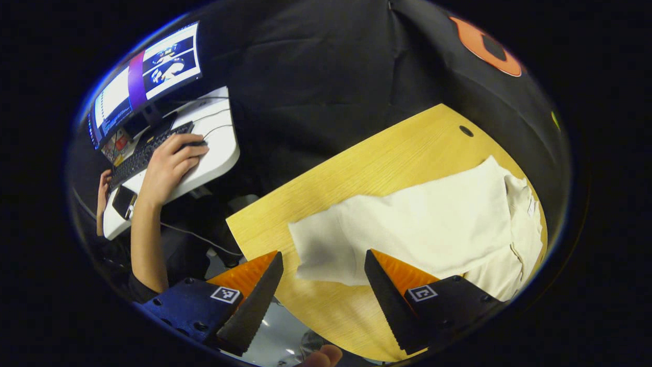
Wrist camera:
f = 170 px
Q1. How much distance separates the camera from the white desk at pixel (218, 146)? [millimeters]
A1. 244 millimeters

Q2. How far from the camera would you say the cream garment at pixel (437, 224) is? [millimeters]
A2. 181 millimeters

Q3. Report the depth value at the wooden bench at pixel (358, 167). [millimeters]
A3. 242 millimeters

